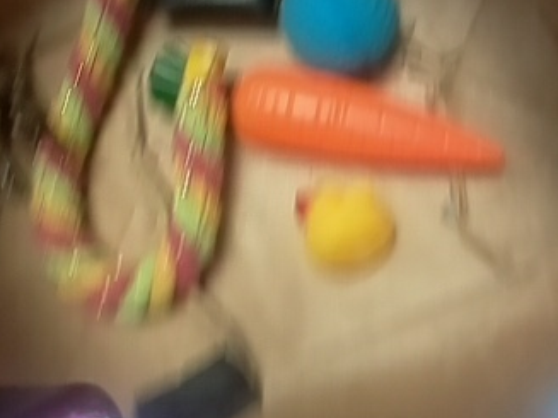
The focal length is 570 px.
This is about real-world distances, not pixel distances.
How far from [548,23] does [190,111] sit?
135 mm

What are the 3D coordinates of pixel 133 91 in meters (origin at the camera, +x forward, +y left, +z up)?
(0.230, 0.058, 0.047)

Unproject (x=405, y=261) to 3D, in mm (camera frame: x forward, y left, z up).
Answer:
(207, -47, -20)

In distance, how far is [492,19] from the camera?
0.205m

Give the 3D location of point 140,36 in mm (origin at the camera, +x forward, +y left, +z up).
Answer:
(230, 56, 69)

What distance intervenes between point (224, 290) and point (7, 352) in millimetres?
97

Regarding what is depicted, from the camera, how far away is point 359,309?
0.209 meters

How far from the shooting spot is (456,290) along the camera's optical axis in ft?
0.663

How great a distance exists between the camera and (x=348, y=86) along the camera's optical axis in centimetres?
19.9

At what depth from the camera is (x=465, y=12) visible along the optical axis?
208 mm

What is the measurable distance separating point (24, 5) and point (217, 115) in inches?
4.26

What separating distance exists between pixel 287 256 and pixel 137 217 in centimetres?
6.2

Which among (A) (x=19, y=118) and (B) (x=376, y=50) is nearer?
(B) (x=376, y=50)

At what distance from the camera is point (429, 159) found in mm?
196

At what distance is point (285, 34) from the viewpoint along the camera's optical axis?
0.196 meters

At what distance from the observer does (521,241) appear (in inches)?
7.78

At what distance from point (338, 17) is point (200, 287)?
0.112m

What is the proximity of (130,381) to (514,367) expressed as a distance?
147 millimetres

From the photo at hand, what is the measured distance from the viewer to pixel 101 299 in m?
0.223
